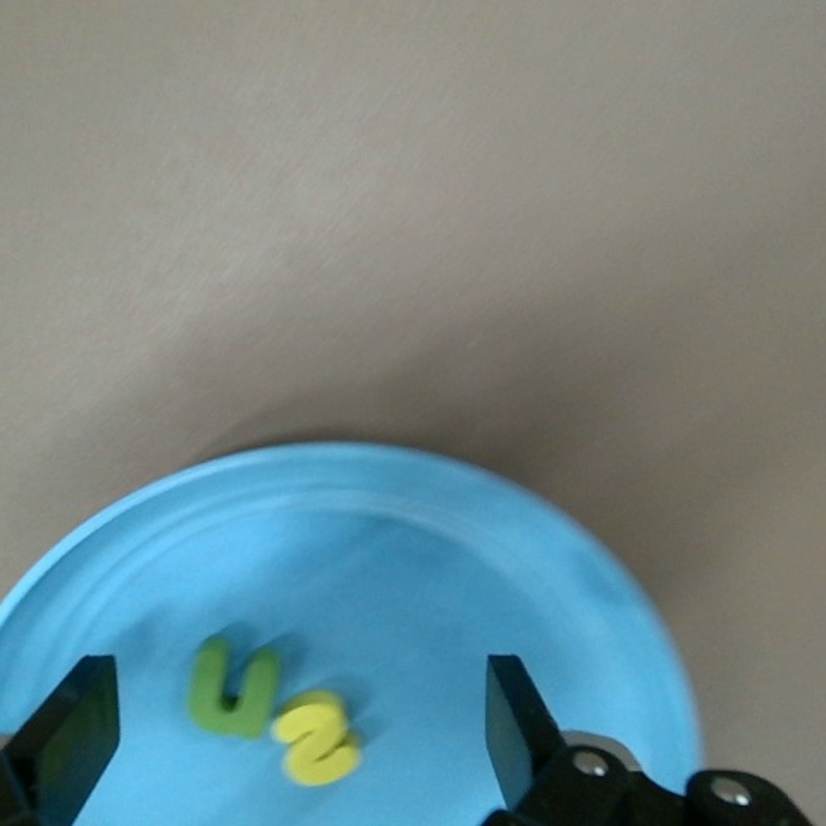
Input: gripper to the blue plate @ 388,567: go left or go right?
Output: Right, I think.
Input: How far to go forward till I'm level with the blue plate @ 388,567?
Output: 0.9 inches ahead.
